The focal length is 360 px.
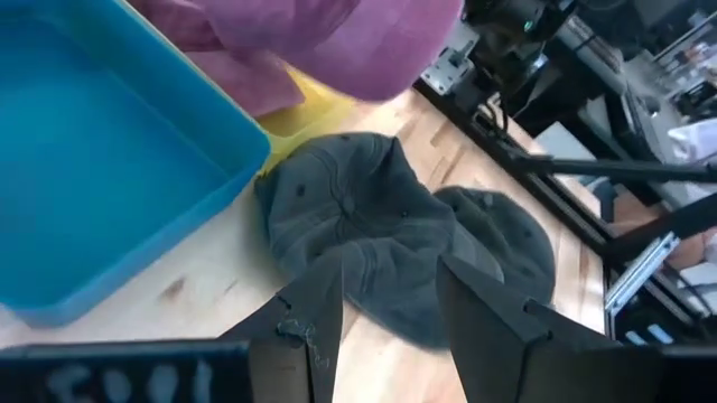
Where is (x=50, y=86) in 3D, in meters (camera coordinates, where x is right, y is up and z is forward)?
(-0.252, 0.096, 0.292)

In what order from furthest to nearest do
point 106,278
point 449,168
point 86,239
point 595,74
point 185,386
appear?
1. point 595,74
2. point 449,168
3. point 86,239
4. point 106,278
5. point 185,386

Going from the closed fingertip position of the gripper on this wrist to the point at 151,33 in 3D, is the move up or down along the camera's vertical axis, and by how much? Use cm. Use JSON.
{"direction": "up", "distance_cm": 15.5}

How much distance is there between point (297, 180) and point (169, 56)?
14.0 centimetres

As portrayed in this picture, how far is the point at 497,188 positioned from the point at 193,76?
0.453 meters

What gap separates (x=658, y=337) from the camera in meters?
0.635

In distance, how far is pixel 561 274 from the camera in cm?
53.2

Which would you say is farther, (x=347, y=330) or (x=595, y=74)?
(x=595, y=74)

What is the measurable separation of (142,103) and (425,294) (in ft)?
0.998

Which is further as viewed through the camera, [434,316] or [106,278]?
[434,316]

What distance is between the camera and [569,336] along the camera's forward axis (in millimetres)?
61

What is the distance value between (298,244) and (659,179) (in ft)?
1.741

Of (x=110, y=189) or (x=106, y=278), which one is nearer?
(x=106, y=278)

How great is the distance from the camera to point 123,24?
0.954 ft

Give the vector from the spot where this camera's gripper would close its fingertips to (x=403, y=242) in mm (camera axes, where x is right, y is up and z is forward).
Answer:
(28, -14, 219)

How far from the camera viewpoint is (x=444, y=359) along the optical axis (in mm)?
347

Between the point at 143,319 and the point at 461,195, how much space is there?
0.334 m

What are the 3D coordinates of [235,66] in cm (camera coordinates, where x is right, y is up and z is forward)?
(-12.9, 14.2, 37.0)

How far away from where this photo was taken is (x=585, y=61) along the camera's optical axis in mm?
764

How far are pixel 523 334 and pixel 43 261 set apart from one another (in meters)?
0.287

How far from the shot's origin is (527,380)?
0.061 metres

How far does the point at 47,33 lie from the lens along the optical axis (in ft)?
1.029

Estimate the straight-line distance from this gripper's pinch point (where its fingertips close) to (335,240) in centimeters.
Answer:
21.0

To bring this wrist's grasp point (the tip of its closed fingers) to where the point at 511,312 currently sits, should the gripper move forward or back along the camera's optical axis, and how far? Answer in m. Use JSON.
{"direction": "back", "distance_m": 0.040}

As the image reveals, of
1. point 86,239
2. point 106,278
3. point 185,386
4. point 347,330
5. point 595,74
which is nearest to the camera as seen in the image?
point 185,386

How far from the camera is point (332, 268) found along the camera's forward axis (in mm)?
92

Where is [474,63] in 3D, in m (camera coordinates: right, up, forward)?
(0.173, 0.218, 0.554)
